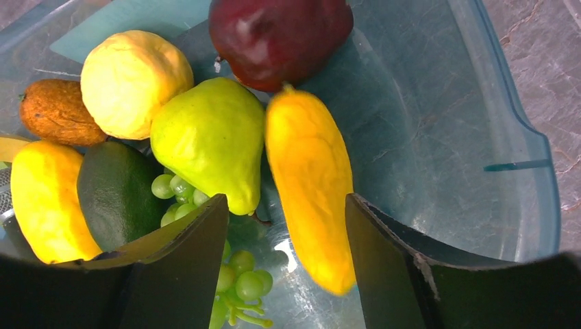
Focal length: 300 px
Prompt: what sideways move puts the gripper in line with the orange-yellow fruit at (308, 178) in centimeters? Just the number. Positive means right.
Response: 1.2

